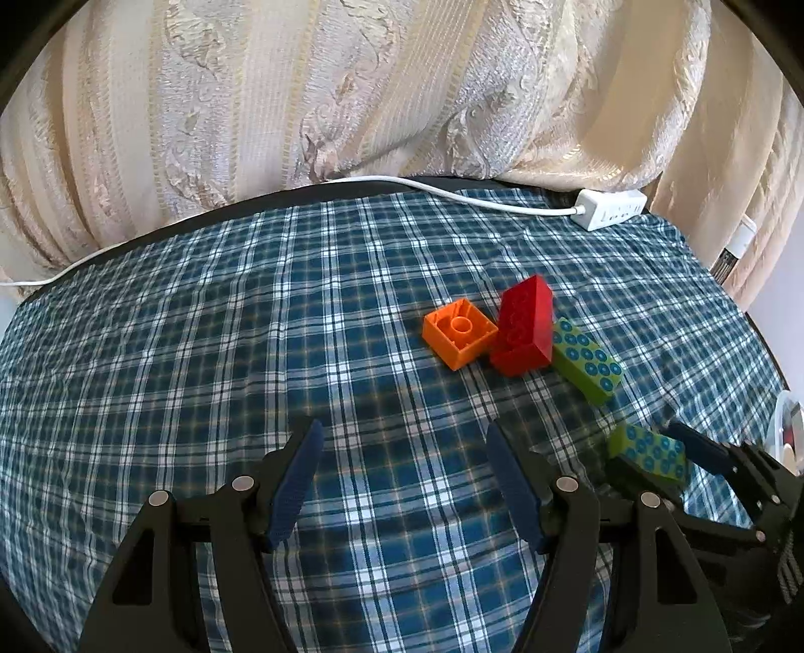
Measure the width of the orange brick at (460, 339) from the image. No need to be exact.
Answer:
4 cm.
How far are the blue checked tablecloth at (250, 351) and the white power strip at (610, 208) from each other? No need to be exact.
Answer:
41 cm.
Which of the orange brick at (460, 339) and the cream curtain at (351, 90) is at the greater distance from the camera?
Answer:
The cream curtain.
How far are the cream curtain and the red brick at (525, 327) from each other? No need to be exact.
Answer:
28 cm.
